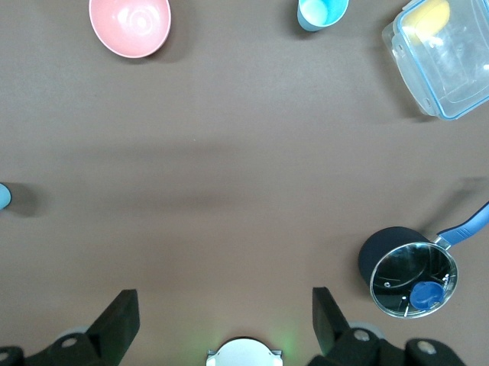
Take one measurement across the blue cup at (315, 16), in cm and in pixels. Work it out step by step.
True span ≈ 7.3 cm
Edge pixels: (297, 16), (342, 16)
Span in pixels = 342 − 297 = 45 px
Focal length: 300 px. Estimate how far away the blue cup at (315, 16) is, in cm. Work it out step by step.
Distance from the camera = focal length × true span ÷ span in pixels = 300 × 7.3 ÷ 45 = 48.7 cm
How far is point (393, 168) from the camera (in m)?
0.60
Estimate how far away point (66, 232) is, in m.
0.65
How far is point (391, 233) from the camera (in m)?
0.61
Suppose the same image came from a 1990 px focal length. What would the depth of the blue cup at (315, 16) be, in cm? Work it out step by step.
Distance from the camera = focal length × true span ÷ span in pixels = 1990 × 7.3 ÷ 45 = 322.8 cm
